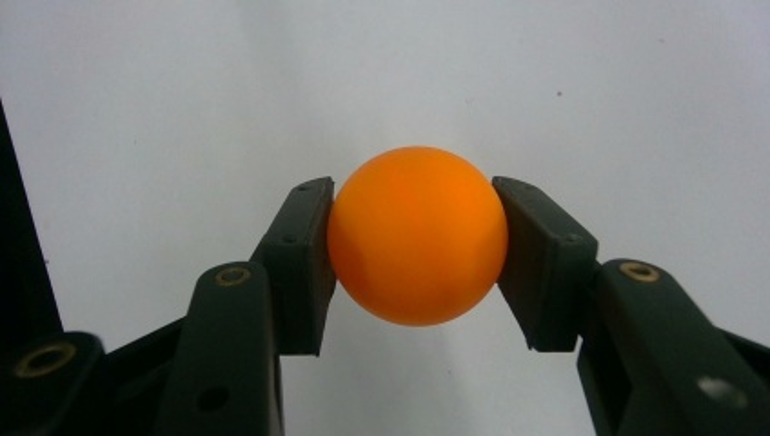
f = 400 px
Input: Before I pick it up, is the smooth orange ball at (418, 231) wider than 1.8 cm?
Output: Yes
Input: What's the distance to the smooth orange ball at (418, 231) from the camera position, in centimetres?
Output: 8.6
